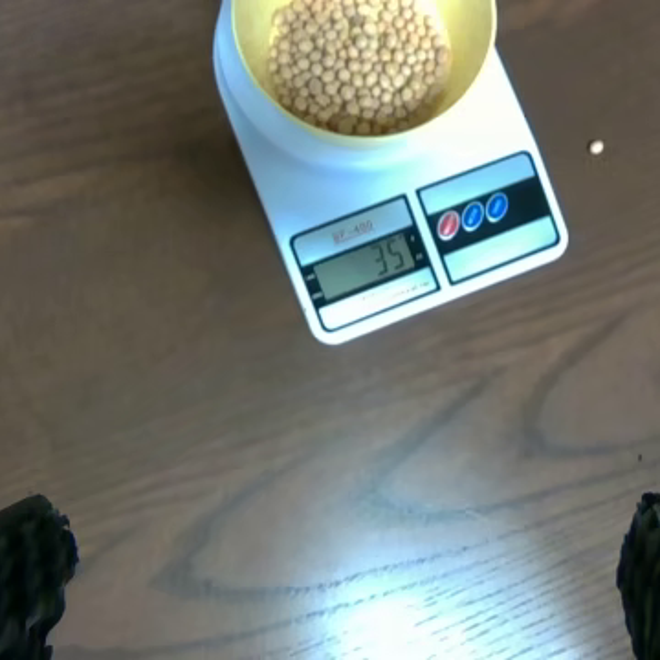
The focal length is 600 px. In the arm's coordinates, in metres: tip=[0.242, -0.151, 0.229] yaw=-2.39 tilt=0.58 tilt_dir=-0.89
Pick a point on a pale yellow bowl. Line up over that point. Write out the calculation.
Pale yellow bowl: pixel (468, 35)
Where the gripper would land: (329, 442)
Offset right in the picture ≈ 0.063 m
Offset up in the picture ≈ 0.200 m
Picture right, in the arm's axes = (cos(yaw), sin(yaw)) = (cos(-2.39), sin(-2.39)) = (-0.731, -0.683)
Picture up, in the arm's axes = (-sin(yaw), cos(yaw)) = (0.683, -0.731)
Move = offset right × picture right + offset up × picture up = 0.063 × (-0.731, -0.683) + 0.200 × (0.683, -0.731) = (0.091, -0.189) m
Goal = tip + move = (0.242, -0.151) + (0.091, -0.189) = (0.333, -0.340) m
Distance to move = √(0.091² + (-0.189)²) = 0.210 m
Lined up before moving (within 0.02 m)? 0.210 ≥ 0.02, so no
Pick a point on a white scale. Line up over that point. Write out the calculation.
White scale: pixel (411, 220)
Where the gripper would land: (329, 442)
Offset right in the picture ≈ 0.042 m
Offset up in the picture ≈ 0.120 m
Picture right, in the arm's axes = (cos(yaw), sin(yaw)) = (cos(-2.39), sin(-2.39)) = (-0.731, -0.683)
Picture up, in the arm's axes = (-sin(yaw), cos(yaw)) = (0.683, -0.731)
Move = offset right × picture right + offset up × picture up = 0.042 × (-0.731, -0.683) + 0.120 × (0.683, -0.731) = (0.051, -0.116) m
Goal = tip + move = (0.242, -0.151) + (0.051, -0.116) = (0.293, -0.267) m
Distance to move = √(0.051² + (-0.116)²) = 0.127 m
Lined up before moving (within 0.02 m)? 0.127 ≥ 0.02, so no
